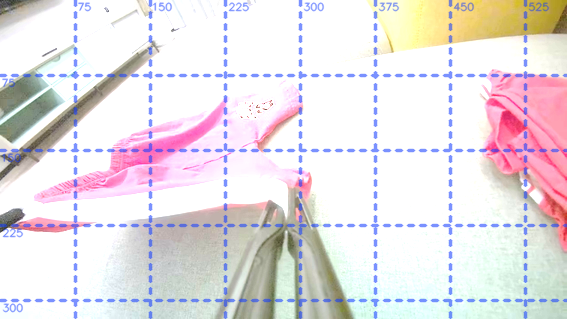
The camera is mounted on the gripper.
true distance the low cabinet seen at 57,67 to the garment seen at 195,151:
2400 millimeters
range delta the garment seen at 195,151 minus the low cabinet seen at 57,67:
-1384 millimeters
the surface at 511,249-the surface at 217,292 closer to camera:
The surface at 511,249
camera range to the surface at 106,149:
459 millimeters
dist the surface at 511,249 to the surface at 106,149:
643 millimeters
